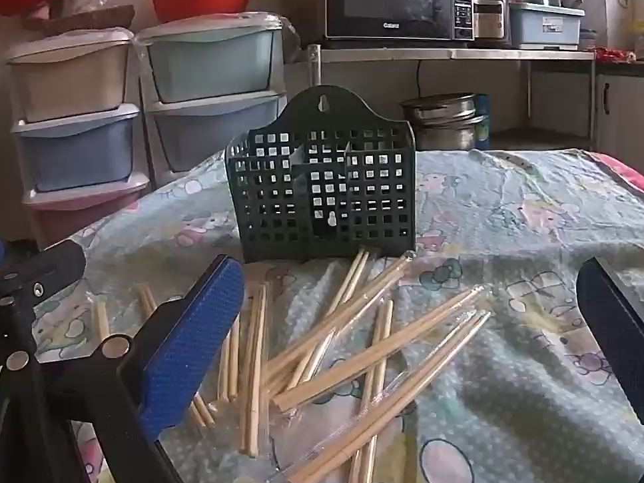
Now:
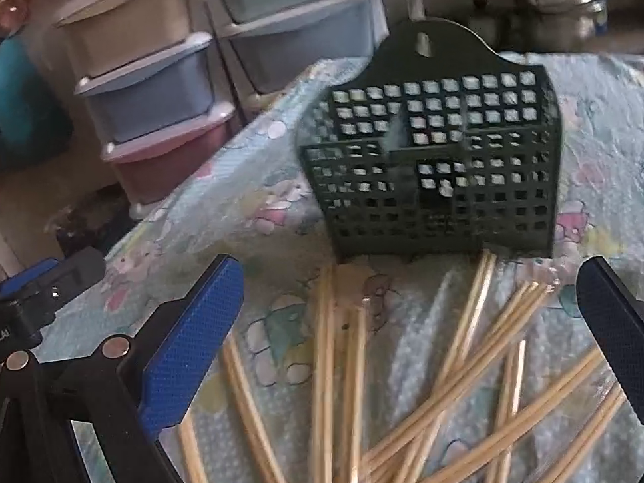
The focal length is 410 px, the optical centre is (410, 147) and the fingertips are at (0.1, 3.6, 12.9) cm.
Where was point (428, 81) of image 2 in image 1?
[324, 131]
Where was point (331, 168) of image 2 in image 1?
[247, 189]
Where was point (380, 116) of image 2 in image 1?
[287, 156]
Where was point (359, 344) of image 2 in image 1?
[262, 306]
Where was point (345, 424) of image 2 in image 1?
[250, 352]
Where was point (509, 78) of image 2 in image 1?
[383, 132]
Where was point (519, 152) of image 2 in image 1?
[387, 184]
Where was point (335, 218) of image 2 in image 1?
[247, 227]
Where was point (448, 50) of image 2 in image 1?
[341, 109]
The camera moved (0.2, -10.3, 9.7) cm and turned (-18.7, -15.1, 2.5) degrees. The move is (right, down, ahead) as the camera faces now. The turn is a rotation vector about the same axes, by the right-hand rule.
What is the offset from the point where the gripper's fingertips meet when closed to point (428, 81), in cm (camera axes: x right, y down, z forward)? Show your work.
Same point in image 1: (324, 131)
Lens distortion: small
With the camera's turn undone = (324, 131) rotated by (18.7, 15.1, -2.5) degrees = (428, -7)
Shift in y = -7 - 81 = -88 px
Pixels from centre = -7 - 147 = -154 px
Depth = (focal length * move down - pixels from centre * move ahead) / shift = (410 * (-10.3) - (-154) * 9.7) / (-88) = (-4223 - (-1493.8)) / (-88) = -2729.2 / (-88) = 31.0 cm
Right of the camera = (x - centre x) * depth / focal length = (428 - 410) * 31.0 / 410 = 1.4 cm
Down from the camera = (y - centre y) * depth / focal length = (81 - 147) * 31.0 / 410 = -5.0 cm
Offset = (right, down, depth) - fingertips = (1.4, -5.0, 31.0) - (0.1, 3.6, 12.9) = (1.3, -8.6, 18.1) cm
Between the fingers? no
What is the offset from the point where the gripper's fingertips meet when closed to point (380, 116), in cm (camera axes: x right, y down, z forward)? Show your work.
Same point in image 1: (287, 156)
Lens distortion: small
With the camera's turn undone = (287, 156) rotated by (18.7, 15.1, -2.5) degrees = (394, 23)
Shift in y = 23 - 116 = -93 px
Pixels from centre = 23 - 147 = -124 px
Depth = (focal length * move down - pixels from centre * move ahead) / shift = (410 * (-10.3) - (-124) * 9.7) / (-93) = (-4223 - (-1202.8)) / (-93) = -3020.2 / (-93) = 32.5 cm
Right of the camera = (x - centre x) * depth / focal length = (380 - 410) * 32.5 / 410 = -2.4 cm
Down from the camera = (y - centre y) * depth / focal length = (116 - 147) * 32.5 / 410 = -2.5 cm
Offset = (right, down, depth) - fingertips = (-2.4, -2.5, 32.5) - (0.1, 3.6, 12.9) = (-2.5, -6.1, 19.6) cm
Between the fingers? no
